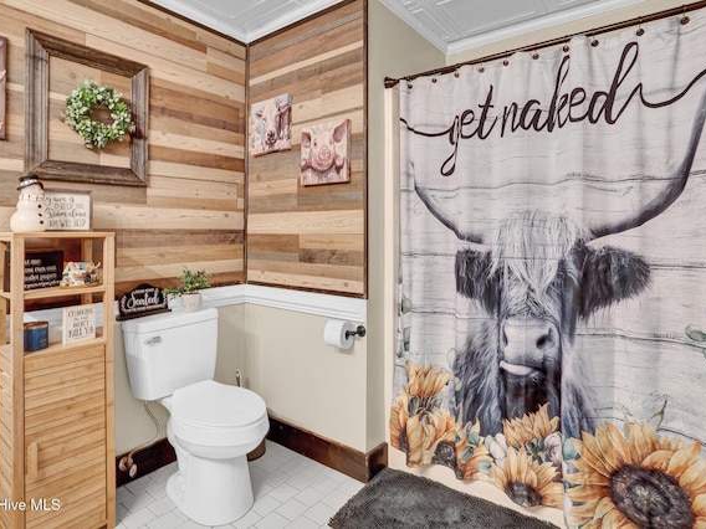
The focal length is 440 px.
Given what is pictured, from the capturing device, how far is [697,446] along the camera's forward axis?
1.56 metres

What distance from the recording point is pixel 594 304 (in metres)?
1.72

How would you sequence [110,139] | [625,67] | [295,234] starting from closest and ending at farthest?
[625,67], [110,139], [295,234]

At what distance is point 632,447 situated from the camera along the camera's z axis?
5.45 feet

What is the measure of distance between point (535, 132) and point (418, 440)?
1.50 meters

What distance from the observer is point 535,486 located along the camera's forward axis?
1.86 meters

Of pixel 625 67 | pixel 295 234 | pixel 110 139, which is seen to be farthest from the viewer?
pixel 295 234

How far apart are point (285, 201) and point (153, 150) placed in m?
0.71

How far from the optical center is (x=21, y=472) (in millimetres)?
1549

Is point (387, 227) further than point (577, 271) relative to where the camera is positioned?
Yes

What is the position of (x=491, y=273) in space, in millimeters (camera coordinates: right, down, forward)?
(609, 41, 1942)

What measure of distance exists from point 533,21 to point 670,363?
1916 millimetres

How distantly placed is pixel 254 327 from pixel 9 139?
1472mm

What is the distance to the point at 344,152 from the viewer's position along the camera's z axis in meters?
2.14

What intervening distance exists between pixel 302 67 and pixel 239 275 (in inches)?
48.3

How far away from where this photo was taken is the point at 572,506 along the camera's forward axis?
68.7 inches

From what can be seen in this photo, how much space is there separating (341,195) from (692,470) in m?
1.76

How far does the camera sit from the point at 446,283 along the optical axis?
207 cm

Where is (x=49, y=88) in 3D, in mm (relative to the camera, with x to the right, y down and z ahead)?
(-1288, -745, 1831)

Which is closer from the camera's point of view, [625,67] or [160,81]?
[625,67]

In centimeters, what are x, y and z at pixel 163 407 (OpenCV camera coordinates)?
(-99, 75, 227)

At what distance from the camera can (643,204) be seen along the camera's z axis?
5.32 feet

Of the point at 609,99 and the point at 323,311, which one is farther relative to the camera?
the point at 323,311
